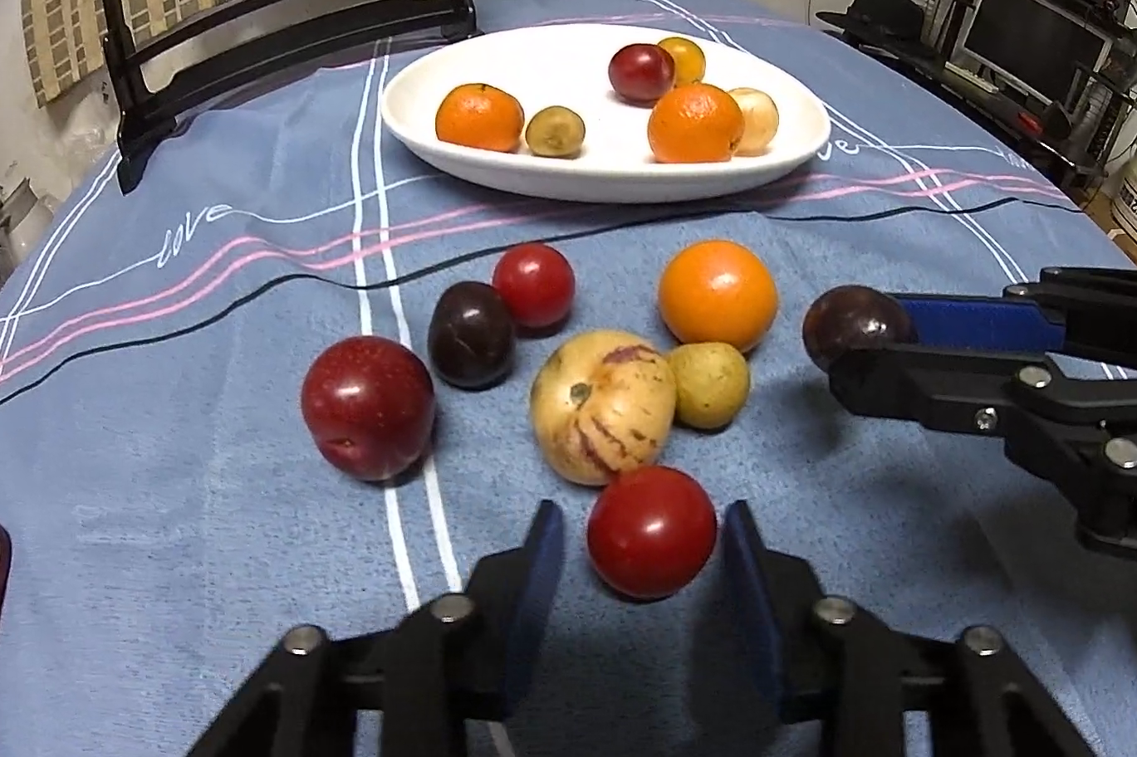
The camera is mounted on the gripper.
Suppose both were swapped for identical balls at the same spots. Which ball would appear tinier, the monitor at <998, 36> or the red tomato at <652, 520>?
the monitor
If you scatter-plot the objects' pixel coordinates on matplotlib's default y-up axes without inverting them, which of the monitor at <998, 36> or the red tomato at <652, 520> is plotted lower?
the monitor
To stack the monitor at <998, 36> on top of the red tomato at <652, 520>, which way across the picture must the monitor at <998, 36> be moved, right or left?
left
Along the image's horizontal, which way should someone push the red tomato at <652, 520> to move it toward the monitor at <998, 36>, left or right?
right
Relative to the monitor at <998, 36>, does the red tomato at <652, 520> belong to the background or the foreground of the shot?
the foreground
